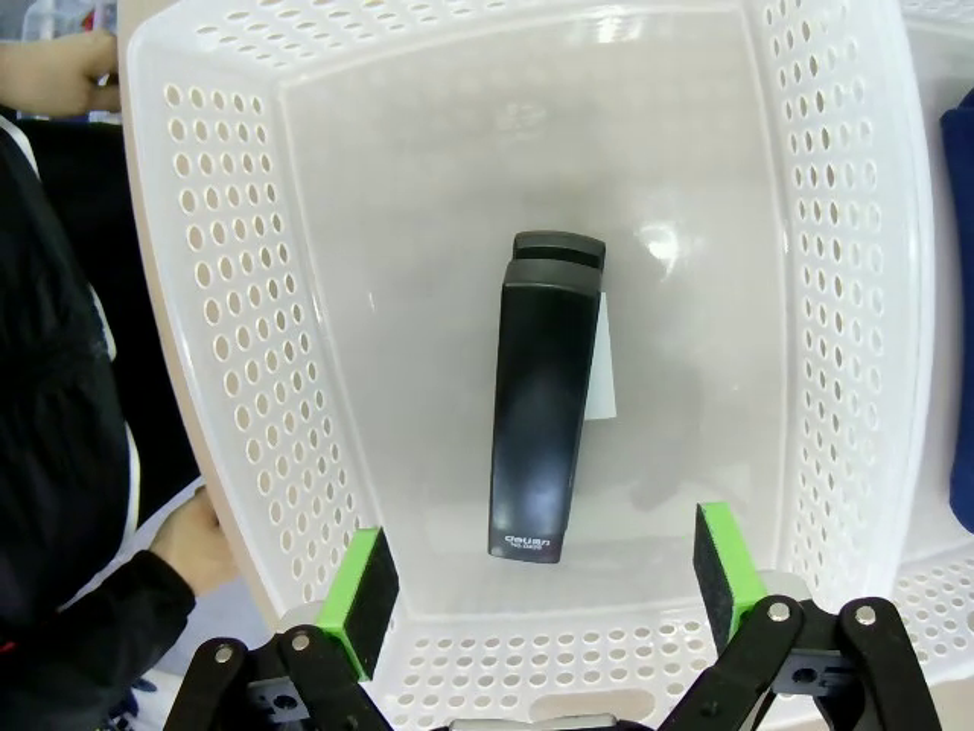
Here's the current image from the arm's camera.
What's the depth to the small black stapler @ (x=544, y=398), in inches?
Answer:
6.6 inches
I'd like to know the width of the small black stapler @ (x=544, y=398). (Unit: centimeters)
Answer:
2.8 centimeters
